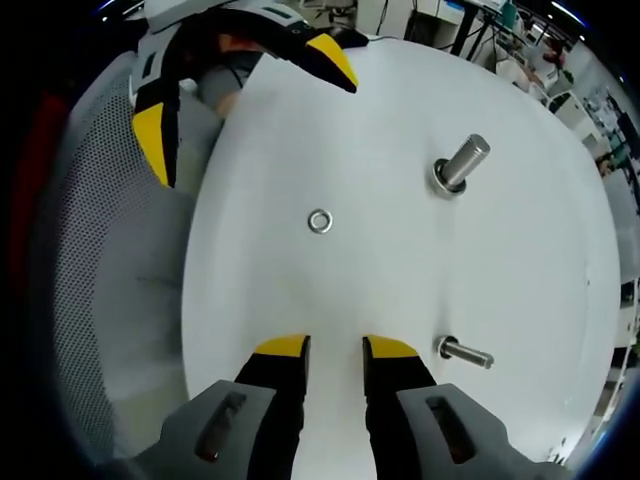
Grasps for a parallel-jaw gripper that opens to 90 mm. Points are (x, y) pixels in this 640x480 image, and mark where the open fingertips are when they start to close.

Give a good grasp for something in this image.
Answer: [[439, 136], [487, 191]]

